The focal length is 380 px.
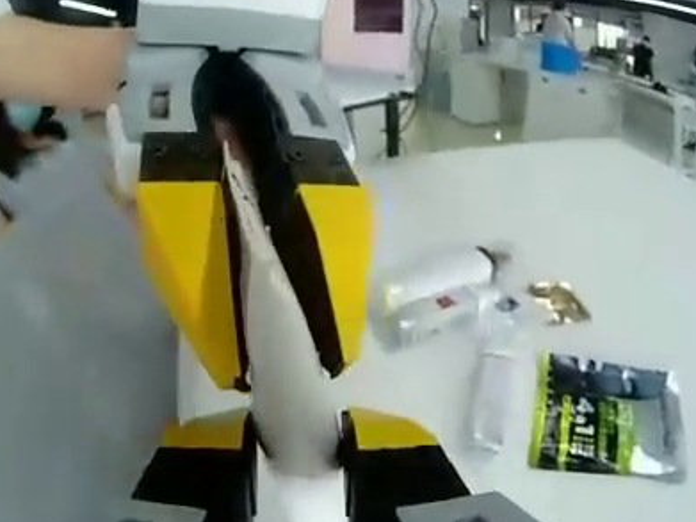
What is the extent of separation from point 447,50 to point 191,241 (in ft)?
14.557

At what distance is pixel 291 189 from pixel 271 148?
21mm

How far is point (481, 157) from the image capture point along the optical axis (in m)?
0.728

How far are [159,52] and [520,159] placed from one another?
30.06 inches

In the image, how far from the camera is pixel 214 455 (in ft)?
0.260

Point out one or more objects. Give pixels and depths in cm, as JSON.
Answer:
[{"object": "monitor", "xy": [371, 24], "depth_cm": 67.2}]

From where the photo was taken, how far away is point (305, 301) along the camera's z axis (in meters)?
0.090

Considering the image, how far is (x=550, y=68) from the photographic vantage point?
7.977 feet

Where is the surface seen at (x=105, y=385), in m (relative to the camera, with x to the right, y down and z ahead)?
(-0.220, 0.119, 0.284)

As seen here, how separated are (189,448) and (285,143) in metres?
0.090

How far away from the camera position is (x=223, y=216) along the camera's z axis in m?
0.084

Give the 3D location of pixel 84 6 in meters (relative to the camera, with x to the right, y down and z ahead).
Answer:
(-3.319, -3.341, 3.158)

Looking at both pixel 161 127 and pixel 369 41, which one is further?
pixel 369 41

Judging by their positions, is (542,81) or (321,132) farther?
(542,81)

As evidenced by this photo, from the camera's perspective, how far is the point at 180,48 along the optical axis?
0.416 ft

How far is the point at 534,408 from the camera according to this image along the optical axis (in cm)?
25.7

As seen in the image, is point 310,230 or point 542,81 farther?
point 542,81

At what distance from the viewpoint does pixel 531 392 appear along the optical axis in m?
0.271
